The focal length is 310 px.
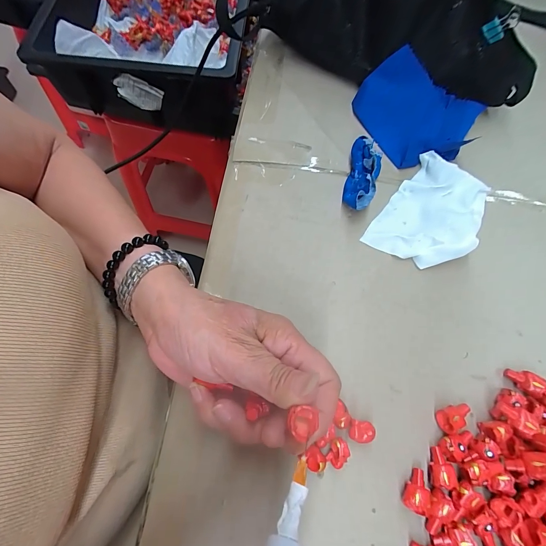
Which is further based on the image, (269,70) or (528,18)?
(528,18)

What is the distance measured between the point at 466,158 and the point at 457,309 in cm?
16.9

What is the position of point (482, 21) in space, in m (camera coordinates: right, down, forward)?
(0.198, -0.238, 0.292)

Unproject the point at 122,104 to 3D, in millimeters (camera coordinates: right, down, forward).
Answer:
(-245, -275, 502)

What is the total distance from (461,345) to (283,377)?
0.171 m

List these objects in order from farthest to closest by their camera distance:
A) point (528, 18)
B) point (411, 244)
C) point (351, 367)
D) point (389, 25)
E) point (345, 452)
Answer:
point (528, 18) → point (389, 25) → point (411, 244) → point (351, 367) → point (345, 452)

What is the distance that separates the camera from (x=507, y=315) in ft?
0.856

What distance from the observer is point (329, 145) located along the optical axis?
0.311 m

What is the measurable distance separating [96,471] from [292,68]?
16.64 inches

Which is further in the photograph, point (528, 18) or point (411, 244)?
point (528, 18)

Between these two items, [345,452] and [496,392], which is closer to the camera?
[345,452]

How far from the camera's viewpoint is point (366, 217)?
286mm

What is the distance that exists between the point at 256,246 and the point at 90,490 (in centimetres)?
21.3

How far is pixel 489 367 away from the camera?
0.817 ft

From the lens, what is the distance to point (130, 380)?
24.6cm

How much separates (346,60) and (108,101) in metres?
0.404

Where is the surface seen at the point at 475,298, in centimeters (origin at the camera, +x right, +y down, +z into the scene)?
(17.1, 2.2, 26.1)

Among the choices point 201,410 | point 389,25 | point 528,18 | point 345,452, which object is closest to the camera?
point 201,410

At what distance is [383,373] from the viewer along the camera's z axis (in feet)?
0.796

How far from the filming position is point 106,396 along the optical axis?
0.220 m

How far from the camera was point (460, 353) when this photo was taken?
0.250 metres

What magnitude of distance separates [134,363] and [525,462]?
0.292m

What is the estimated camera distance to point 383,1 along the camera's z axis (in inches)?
11.61
